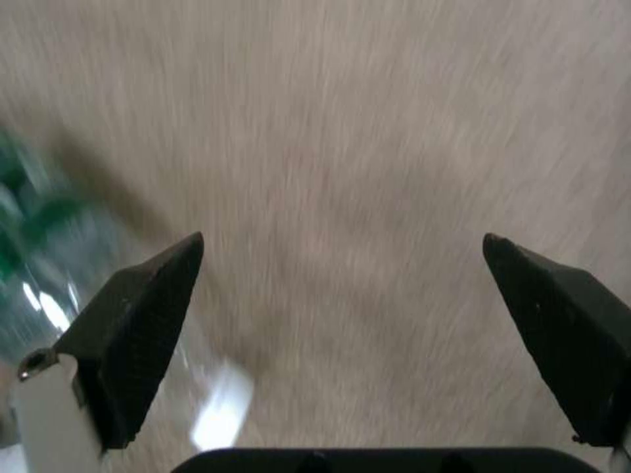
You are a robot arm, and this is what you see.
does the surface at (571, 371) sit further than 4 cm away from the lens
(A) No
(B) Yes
B
